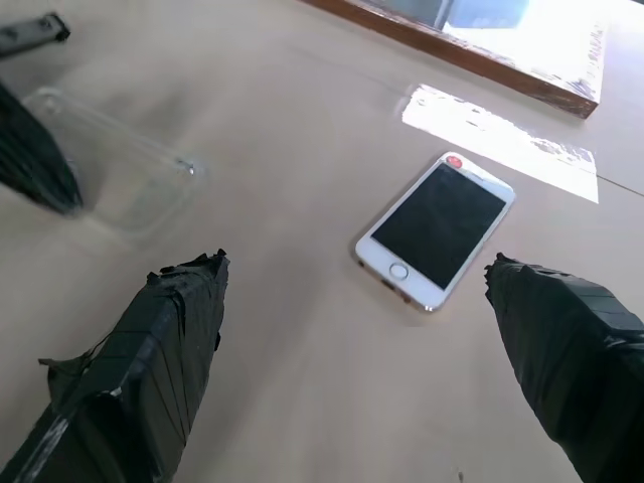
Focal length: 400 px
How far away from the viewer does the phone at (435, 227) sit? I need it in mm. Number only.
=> 224
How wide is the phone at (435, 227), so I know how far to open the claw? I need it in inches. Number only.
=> 2.1
